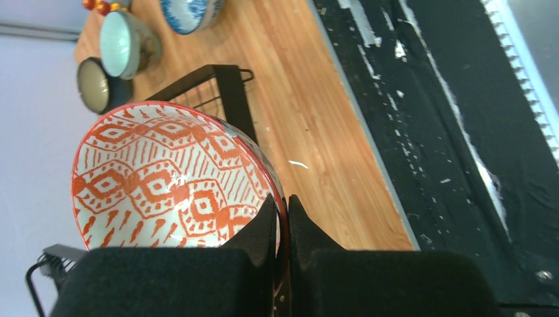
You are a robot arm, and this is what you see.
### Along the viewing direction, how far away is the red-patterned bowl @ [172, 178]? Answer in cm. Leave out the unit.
17.5

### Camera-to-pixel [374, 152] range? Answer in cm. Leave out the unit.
34.4

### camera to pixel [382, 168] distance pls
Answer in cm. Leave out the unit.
34.2

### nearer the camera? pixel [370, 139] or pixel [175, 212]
pixel [175, 212]

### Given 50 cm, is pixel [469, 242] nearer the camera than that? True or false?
true

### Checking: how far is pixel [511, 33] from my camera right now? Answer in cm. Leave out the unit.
24.2

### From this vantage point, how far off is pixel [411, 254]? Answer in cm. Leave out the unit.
3.4

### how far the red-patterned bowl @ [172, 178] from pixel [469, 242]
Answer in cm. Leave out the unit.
30.3

